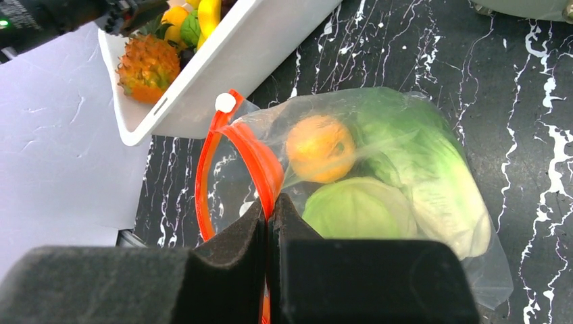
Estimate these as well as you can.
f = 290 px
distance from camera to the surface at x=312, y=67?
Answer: approx. 43.7 centimeters
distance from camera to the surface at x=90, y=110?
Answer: approx. 60.1 centimeters
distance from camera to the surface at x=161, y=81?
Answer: approx. 46.0 centimeters
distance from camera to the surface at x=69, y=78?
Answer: approx. 56.4 centimeters
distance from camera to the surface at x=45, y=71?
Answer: approx. 53.4 centimeters
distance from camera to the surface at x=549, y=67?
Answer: approx. 27.7 centimeters
